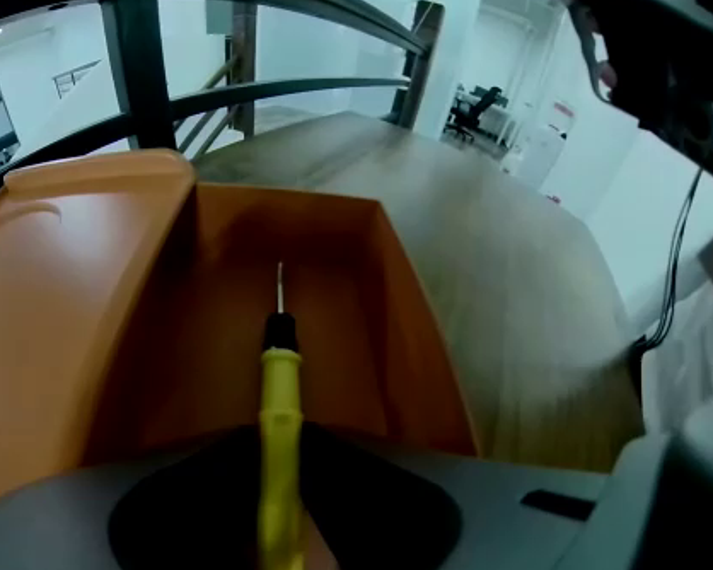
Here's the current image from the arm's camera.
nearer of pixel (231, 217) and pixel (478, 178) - Pixel (231, 217).
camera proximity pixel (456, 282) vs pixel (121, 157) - Pixel (121, 157).
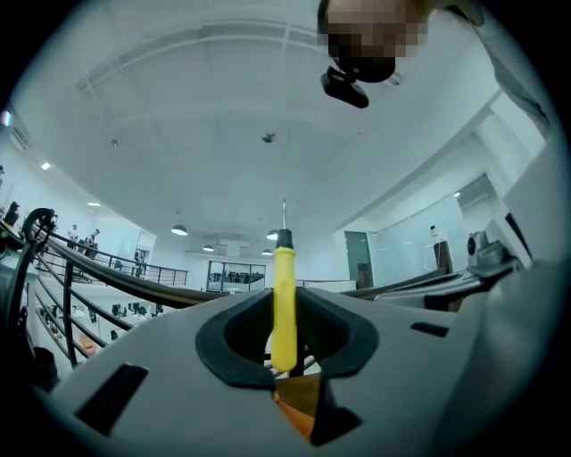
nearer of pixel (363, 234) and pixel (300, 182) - Pixel (300, 182).
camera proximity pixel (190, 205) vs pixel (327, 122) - Pixel (327, 122).
